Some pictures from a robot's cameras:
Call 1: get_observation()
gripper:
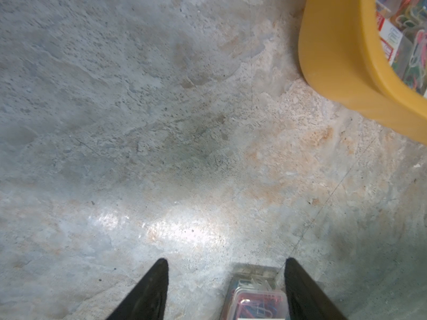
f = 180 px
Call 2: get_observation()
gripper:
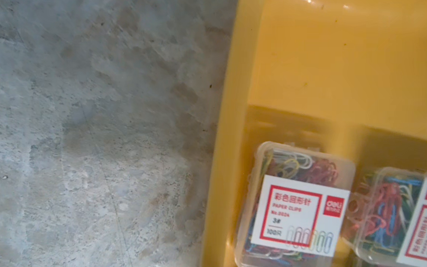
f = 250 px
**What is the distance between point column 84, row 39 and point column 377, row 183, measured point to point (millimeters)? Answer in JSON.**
{"answer_mm": 178}

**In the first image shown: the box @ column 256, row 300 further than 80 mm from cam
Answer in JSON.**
{"answer": true}

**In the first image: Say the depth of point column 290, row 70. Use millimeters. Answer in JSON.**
{"answer_mm": 146}

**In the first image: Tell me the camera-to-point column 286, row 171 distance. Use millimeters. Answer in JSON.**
{"answer_mm": 160}

